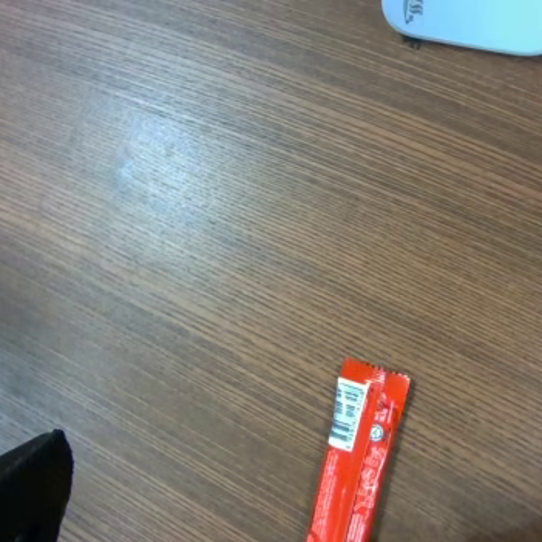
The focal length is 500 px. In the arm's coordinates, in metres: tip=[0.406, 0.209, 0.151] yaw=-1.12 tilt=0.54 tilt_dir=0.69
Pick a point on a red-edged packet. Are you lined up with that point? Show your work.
Red-edged packet: at (372, 388)
Spot straight below the gripper: (357, 377)
Offset right in the image ≈ 0.008 m
Offset up in the image ≈ -0.005 m
Image right, in the arm's axes = (cos(yaw), sin(yaw)) = (cos(-1.12), sin(-1.12)) = (0.436, -0.900)
Image up, in the arm's axes = (-sin(yaw), cos(yaw)) = (0.900, 0.436)
Move = offset right × image right + offset up × image up = 0.008 × (0.436, -0.900) + (-0.005) × (0.900, 0.436) = (-0.001, -0.009) m
Goal = tip + move = (0.406, 0.209) + (-0.001, -0.009) = (0.405, 0.200) m
Distance to move = √((-0.001)² + (-0.009)²) = 0.009 m
Lined up (within 0.02 m)? 0.009 < 0.02, so yes
